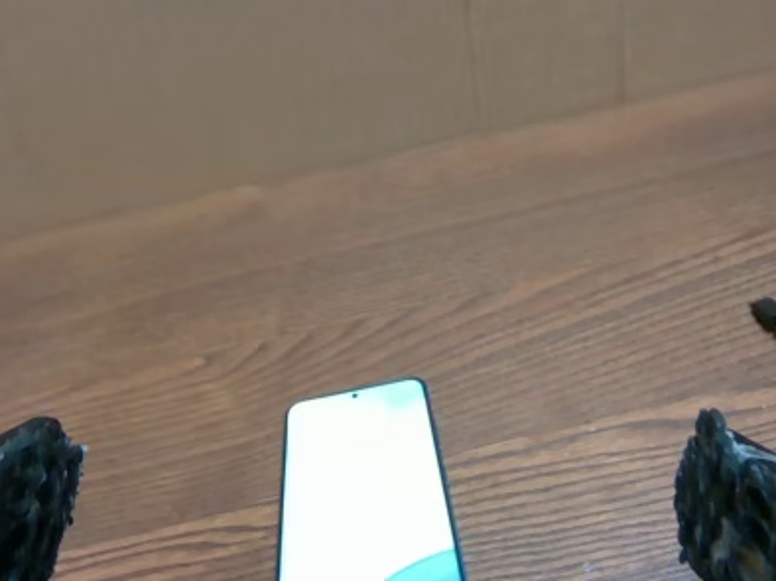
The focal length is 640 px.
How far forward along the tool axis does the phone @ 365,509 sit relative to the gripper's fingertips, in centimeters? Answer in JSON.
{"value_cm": 12.3}

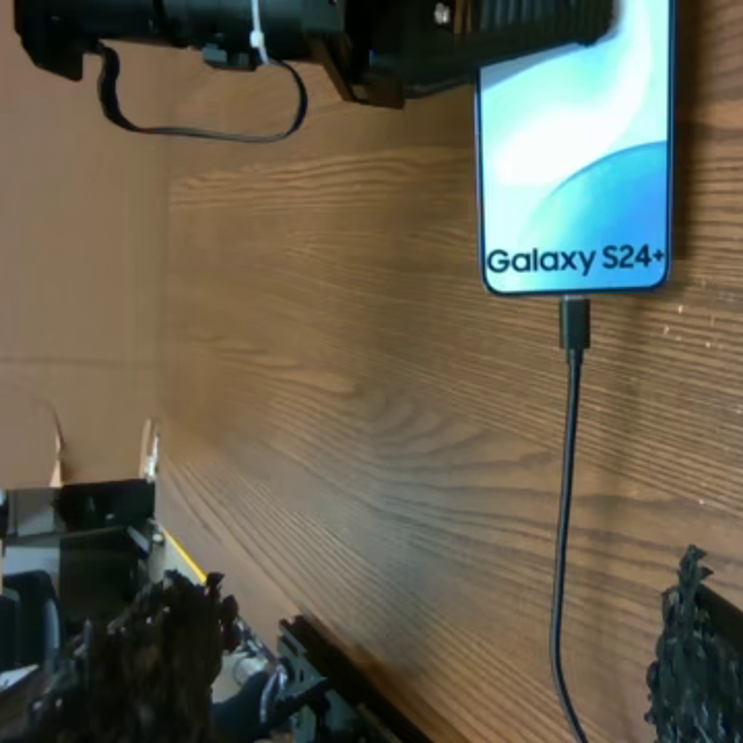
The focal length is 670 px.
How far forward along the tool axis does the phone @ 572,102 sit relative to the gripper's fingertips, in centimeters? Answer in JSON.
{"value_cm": 20.0}

